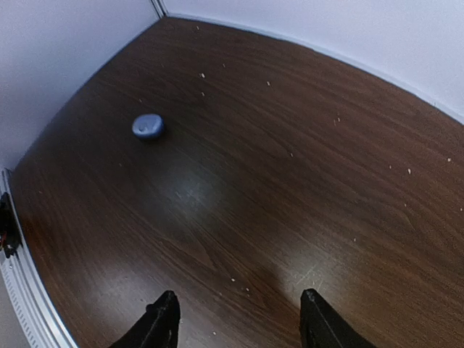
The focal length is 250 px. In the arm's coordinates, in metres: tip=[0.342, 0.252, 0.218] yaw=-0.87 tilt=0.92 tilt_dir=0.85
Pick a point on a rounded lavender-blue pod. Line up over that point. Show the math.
Rounded lavender-blue pod: at (148, 127)
Going straight down, the gripper lands at: (272, 296)
Gap right in the image: about -0.189 m
Gap up in the image: about 0.266 m
Image right, in the arm's axes = (cos(yaw), sin(yaw)) = (cos(-0.87), sin(-0.87)) = (0.645, -0.764)
Image up, in the arm's axes = (-sin(yaw), cos(yaw)) = (0.764, 0.645)
Move = gap right * image right + gap up * image up = -0.189 * (0.645, -0.764) + 0.266 * (0.764, 0.645) = (0.081, 0.316) m
Goal = tip + move = (0.342, 0.252) + (0.081, 0.316) = (0.423, 0.568) m
Length of the move = sqrt(0.081^2 + 0.316^2) = 0.326 m
Lined up before moving (within 0.02 m)? 0.326 >= 0.02, so no
